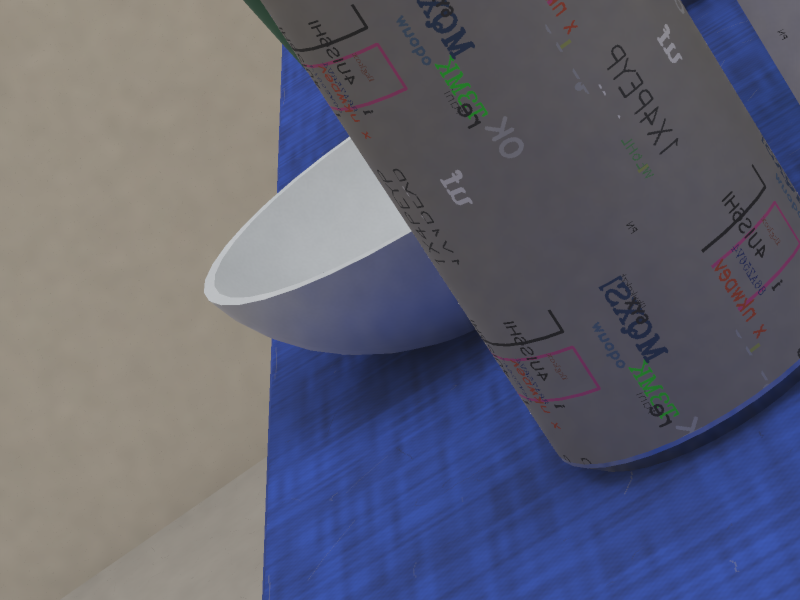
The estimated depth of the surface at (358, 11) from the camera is 49.6 centimeters.
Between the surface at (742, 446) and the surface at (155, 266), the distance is 310.6 centimeters.
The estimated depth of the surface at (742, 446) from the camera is 51.2 centimeters.
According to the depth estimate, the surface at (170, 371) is 362.3 centimeters from the camera.
